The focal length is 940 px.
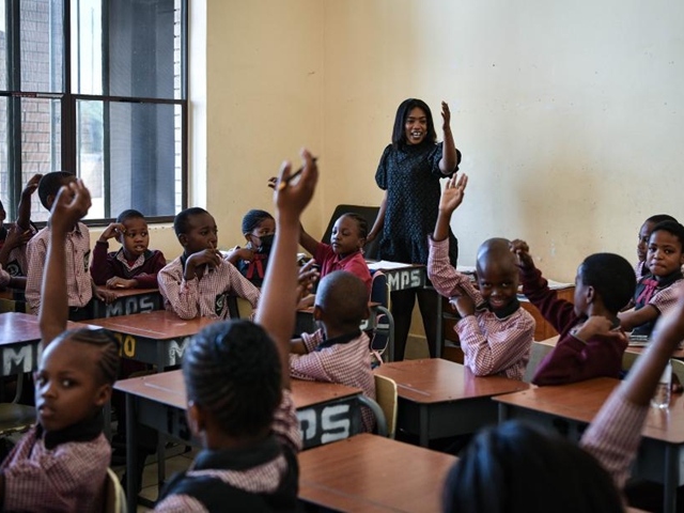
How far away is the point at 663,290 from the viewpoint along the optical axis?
392 centimetres

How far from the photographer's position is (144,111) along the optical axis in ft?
22.4

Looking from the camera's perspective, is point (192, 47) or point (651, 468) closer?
point (651, 468)

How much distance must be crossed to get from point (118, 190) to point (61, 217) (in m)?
4.58

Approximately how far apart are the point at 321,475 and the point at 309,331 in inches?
89.3

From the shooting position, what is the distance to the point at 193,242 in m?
4.83

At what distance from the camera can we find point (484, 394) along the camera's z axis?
3006 millimetres

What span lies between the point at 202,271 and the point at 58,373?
8.28ft

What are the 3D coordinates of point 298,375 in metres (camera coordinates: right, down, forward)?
(-0.13, 0.37, 2.92)

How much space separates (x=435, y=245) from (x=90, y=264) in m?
2.80

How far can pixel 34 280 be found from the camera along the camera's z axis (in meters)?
4.76

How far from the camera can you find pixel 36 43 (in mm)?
6180

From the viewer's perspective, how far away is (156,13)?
6787 mm

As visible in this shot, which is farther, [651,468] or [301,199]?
[651,468]

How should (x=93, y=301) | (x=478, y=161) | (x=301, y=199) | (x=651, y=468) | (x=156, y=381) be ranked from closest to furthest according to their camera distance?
1. (x=301, y=199)
2. (x=651, y=468)
3. (x=156, y=381)
4. (x=93, y=301)
5. (x=478, y=161)

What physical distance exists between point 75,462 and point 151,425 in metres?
0.83

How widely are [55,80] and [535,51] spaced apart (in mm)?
3185

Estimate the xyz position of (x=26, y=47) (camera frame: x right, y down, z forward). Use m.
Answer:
(-2.04, -1.35, 6.14)

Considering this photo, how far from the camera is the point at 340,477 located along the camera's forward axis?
2120 mm

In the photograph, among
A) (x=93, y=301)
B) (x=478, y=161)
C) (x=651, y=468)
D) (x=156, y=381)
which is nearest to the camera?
(x=651, y=468)

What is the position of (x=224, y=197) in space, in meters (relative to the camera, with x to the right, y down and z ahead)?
(-0.88, -0.45, 7.09)

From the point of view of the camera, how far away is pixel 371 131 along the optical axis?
725cm

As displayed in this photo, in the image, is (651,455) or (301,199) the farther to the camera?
(651,455)
